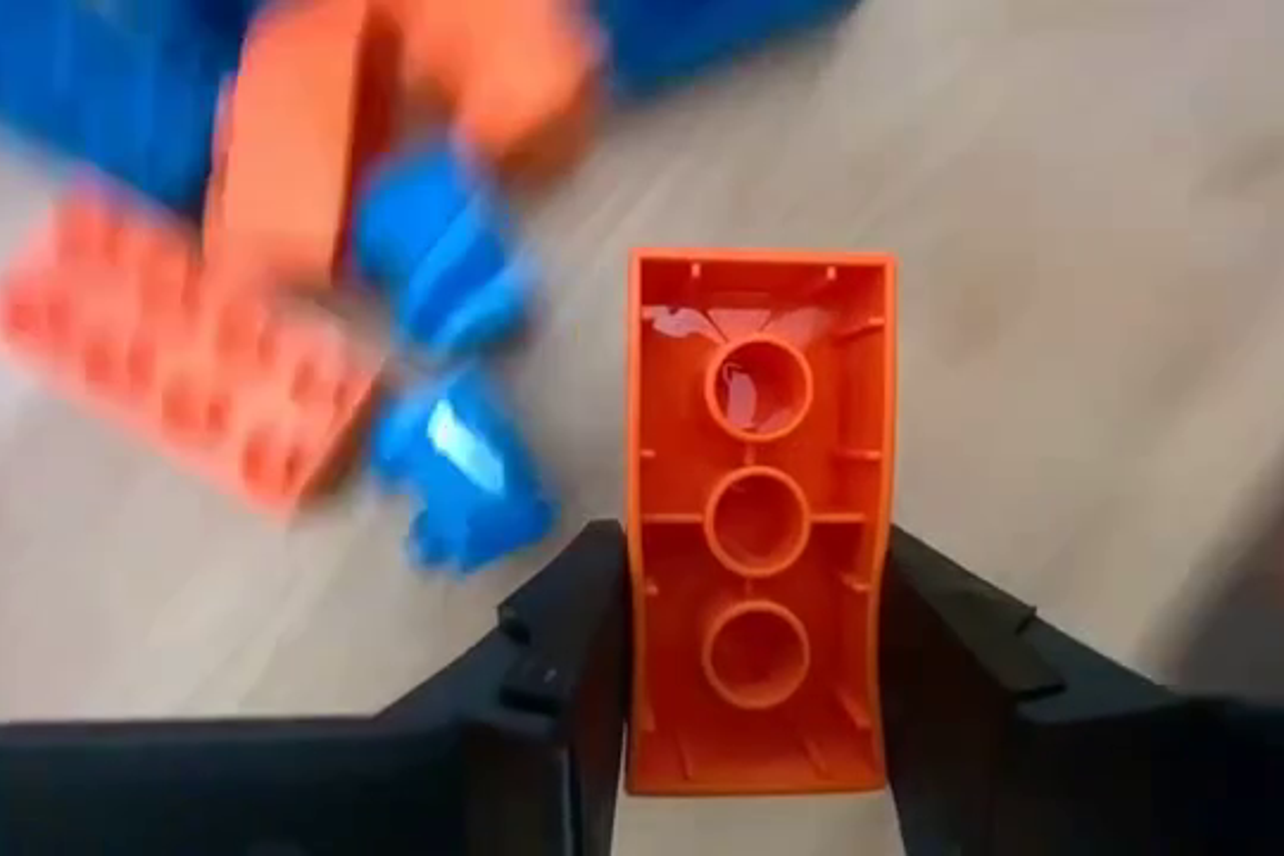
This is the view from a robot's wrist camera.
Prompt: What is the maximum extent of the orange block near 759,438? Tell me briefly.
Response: Roughly 0.066 m.

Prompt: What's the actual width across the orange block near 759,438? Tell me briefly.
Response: Approximately 0.031 m.

